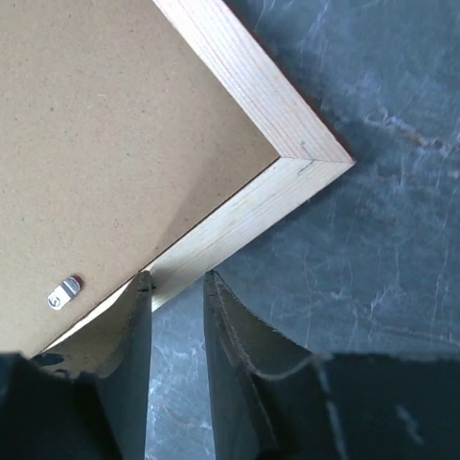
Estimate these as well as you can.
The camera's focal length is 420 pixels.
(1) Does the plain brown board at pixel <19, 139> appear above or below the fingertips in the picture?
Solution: Above.
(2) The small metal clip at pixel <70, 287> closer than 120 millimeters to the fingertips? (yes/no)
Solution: Yes.
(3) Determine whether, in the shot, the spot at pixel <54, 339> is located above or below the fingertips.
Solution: Below.
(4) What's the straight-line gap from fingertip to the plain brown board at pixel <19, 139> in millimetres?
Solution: Roughly 88 millimeters.
